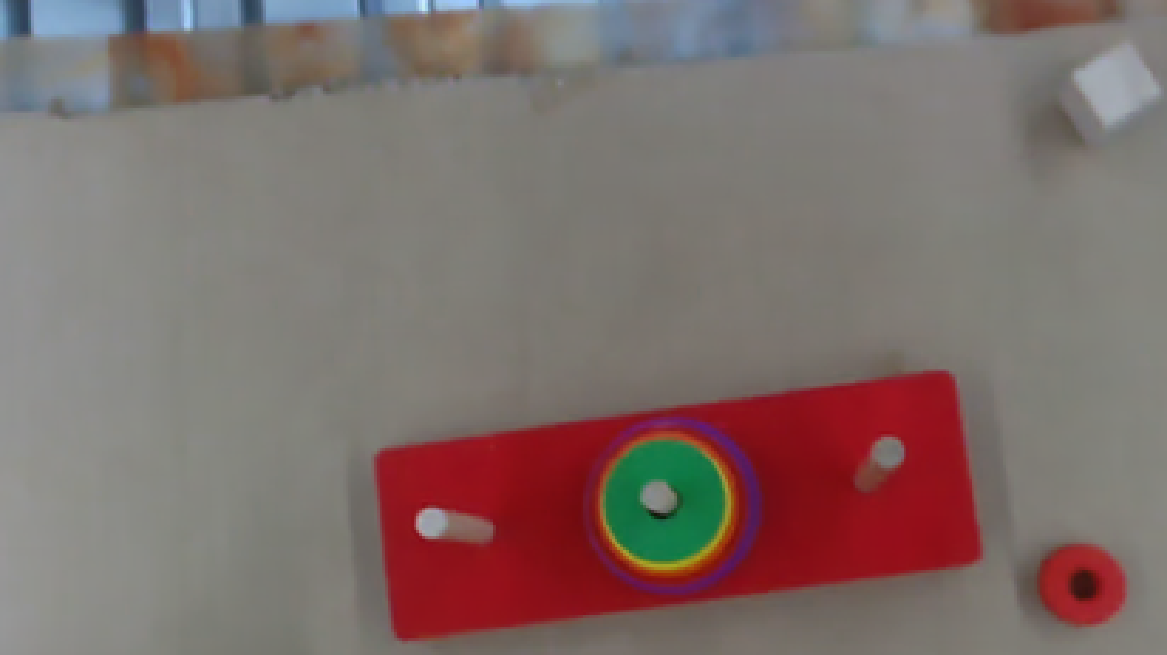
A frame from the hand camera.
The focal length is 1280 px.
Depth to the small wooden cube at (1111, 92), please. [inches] Close to 15.3 inches.
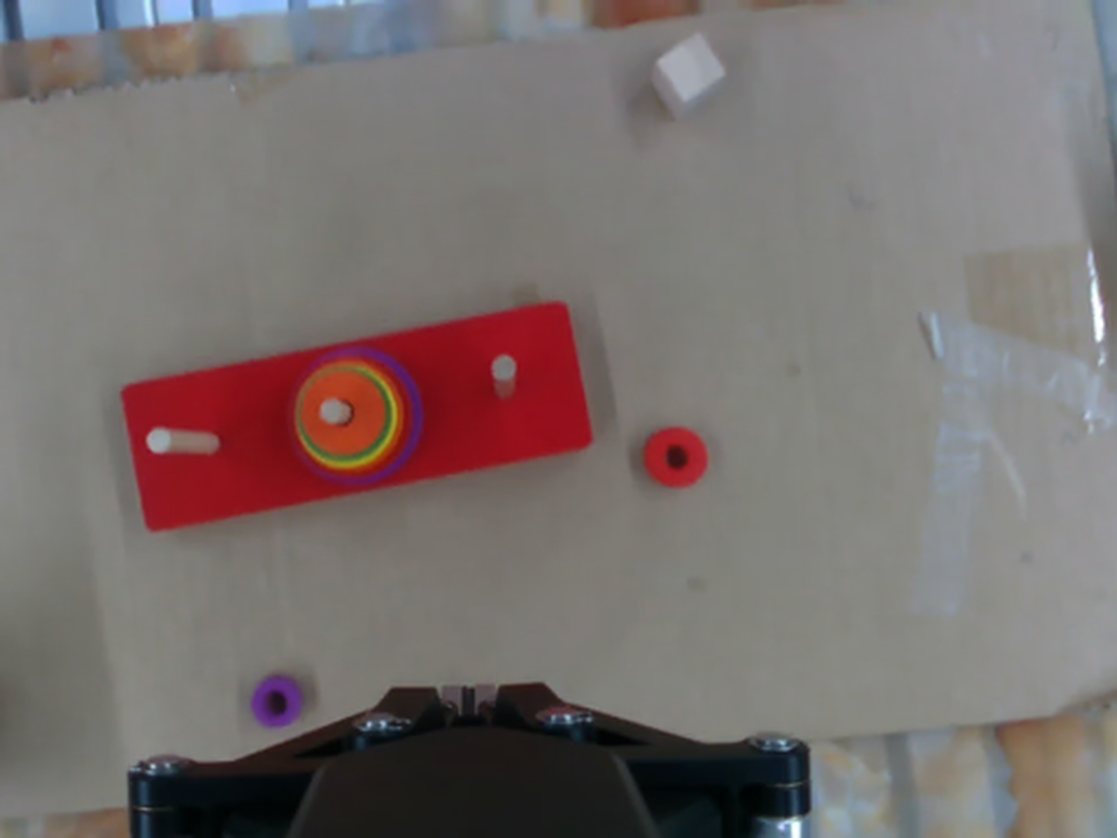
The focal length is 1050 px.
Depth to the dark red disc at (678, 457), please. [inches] Close to 16.6 inches.
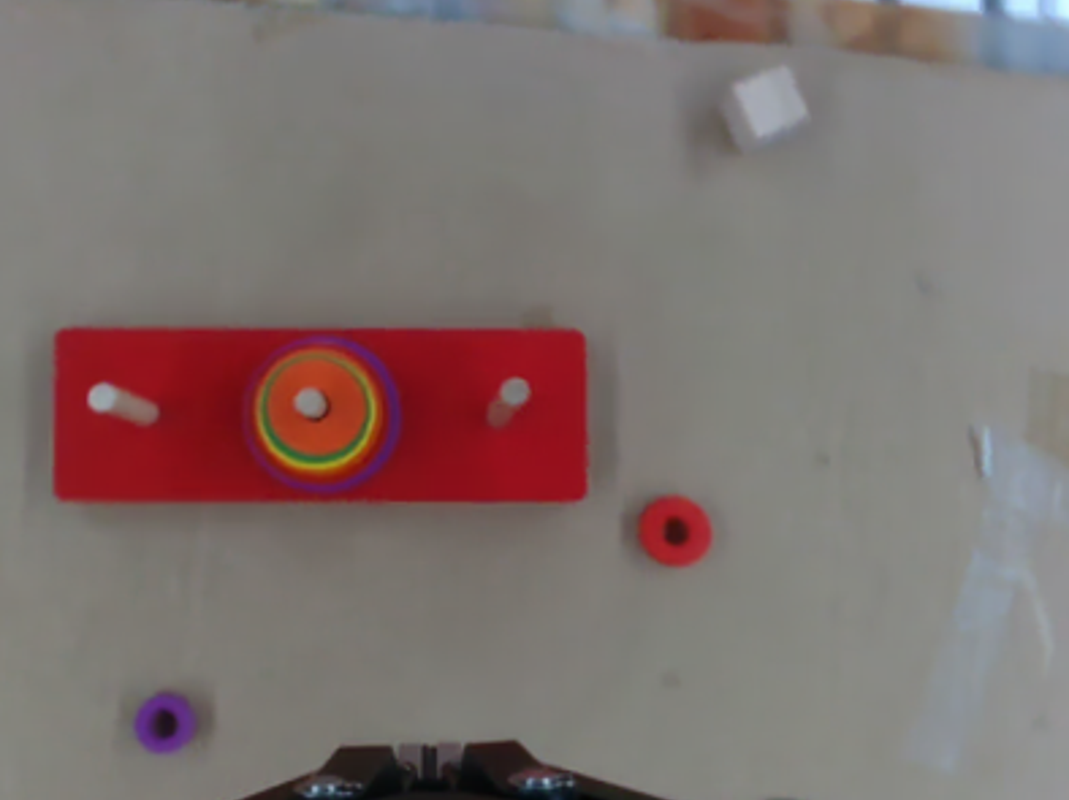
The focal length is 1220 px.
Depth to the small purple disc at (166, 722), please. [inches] Close to 16.6 inches.
